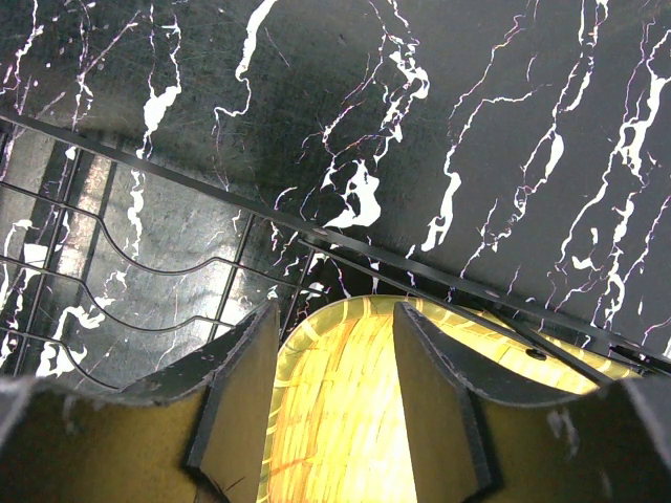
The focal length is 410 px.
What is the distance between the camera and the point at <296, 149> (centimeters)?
I'd say 23.9 centimeters.
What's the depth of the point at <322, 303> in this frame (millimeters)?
Looks like 258 millimeters.
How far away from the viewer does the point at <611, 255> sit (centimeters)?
About 28.4 centimeters.
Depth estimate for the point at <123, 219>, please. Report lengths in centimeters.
The point at <123, 219> sits about 23.2 centimeters away.
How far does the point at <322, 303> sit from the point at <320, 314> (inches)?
Around 2.3 inches, point to point.
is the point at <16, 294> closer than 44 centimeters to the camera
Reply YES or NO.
YES
